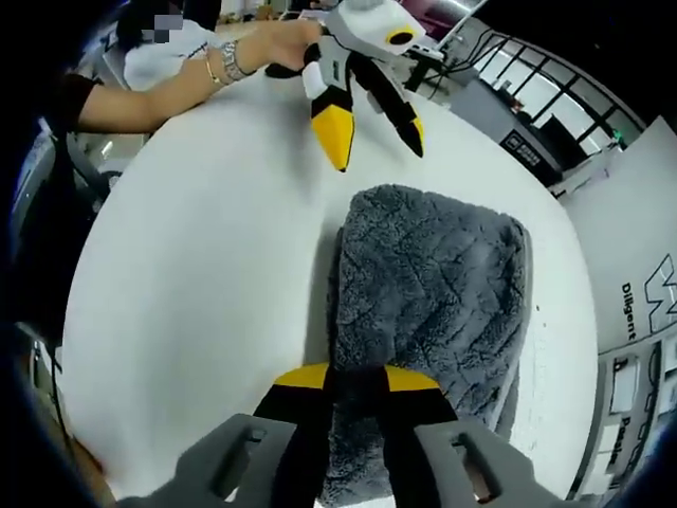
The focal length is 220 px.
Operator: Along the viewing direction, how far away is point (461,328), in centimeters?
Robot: approximately 11 centimeters
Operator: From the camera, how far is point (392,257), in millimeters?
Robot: approximately 126 millimeters
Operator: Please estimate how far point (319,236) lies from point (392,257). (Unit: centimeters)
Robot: approximately 8 centimeters
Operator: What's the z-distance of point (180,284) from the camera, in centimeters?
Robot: approximately 13 centimeters
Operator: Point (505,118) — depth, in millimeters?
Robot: approximately 1312 millimeters
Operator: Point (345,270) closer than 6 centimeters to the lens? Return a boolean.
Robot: false
